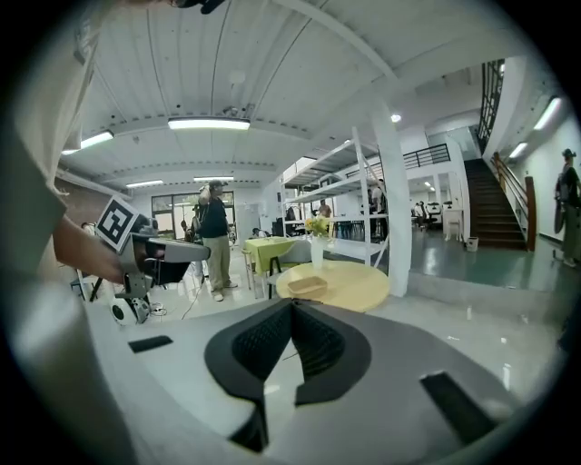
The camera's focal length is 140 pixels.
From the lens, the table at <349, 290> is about 56.2 cm away.
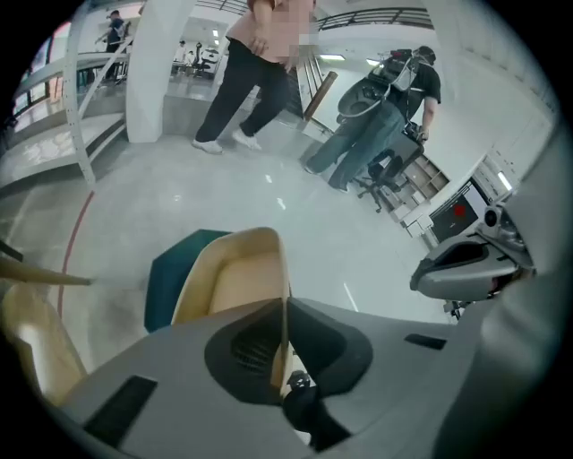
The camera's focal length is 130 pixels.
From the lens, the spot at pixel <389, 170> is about 133.8 cm away.
